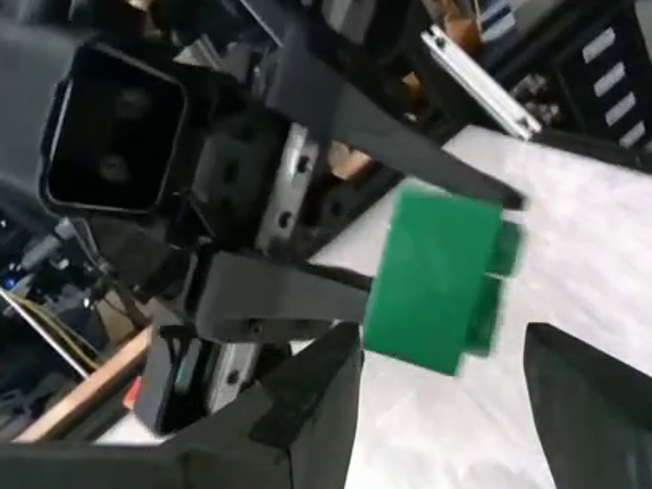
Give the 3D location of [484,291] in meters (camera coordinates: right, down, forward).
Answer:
(0.030, 0.009, 0.095)

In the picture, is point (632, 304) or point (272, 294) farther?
point (632, 304)

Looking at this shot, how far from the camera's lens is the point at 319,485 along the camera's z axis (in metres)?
0.075

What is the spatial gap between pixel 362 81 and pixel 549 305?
0.209m

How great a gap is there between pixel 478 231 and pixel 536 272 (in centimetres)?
26.5

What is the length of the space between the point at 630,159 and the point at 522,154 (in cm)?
10.4

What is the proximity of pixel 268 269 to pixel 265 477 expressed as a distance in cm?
10.7

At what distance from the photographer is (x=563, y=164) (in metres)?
0.399

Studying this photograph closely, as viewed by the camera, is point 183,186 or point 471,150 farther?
point 471,150

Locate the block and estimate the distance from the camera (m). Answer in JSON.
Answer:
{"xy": [433, 280], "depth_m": 0.097}

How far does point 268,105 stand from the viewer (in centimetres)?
15.4

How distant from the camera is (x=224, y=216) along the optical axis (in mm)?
176

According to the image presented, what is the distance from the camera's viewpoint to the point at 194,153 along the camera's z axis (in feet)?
0.562

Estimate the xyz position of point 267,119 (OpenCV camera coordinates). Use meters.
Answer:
(-0.019, -0.041, 0.176)

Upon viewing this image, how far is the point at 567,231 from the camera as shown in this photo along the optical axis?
343 mm

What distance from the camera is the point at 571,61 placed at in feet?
2.346

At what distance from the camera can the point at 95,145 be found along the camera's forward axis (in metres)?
0.148

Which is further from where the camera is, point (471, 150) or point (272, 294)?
point (471, 150)
